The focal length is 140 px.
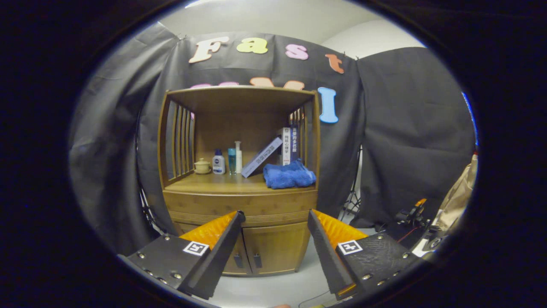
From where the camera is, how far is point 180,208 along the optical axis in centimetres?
38.0

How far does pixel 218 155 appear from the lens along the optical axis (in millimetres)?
653

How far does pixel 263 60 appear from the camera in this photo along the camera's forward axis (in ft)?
2.241

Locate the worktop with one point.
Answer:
(213, 185)

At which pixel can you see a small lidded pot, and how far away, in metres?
(202, 166), 0.626 metres

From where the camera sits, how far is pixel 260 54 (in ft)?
2.192

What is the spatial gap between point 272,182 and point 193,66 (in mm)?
960

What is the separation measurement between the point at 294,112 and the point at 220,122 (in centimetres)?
41.2

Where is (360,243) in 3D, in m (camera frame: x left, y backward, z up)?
(-0.057, -0.066, -0.066)

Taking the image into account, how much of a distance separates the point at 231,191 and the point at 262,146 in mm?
402

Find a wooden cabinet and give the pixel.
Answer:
[239,201]

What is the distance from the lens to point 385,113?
754 mm

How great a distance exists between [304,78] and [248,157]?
701 mm

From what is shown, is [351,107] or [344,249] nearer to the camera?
[344,249]

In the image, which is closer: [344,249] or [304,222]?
[344,249]

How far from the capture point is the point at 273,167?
55.1 centimetres

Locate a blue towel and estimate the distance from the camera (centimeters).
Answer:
(288,174), 46.5 centimeters

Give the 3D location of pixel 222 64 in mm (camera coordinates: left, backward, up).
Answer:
(345, -632, 690)

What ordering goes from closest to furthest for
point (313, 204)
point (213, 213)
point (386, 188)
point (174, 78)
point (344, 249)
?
point (344, 249)
point (213, 213)
point (313, 204)
point (174, 78)
point (386, 188)

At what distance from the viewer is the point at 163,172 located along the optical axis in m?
0.370

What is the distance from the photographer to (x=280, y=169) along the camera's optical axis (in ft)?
1.718
